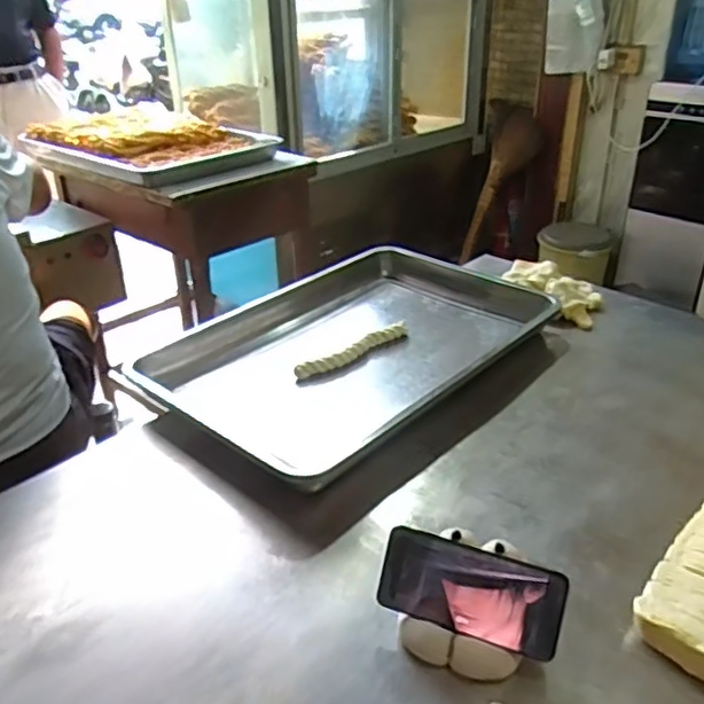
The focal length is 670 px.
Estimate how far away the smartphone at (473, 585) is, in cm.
61.3
